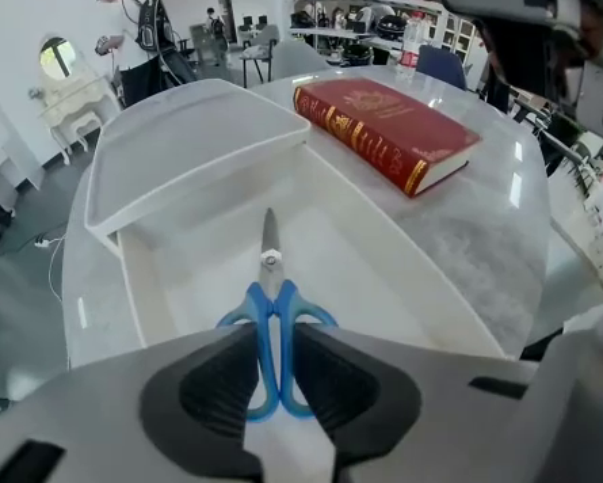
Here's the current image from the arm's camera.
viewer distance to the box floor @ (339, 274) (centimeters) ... 17.3
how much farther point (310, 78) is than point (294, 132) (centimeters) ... 34.5
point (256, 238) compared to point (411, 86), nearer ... point (256, 238)
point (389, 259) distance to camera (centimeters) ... 15.2
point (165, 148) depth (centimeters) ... 14.4
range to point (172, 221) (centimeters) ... 15.3
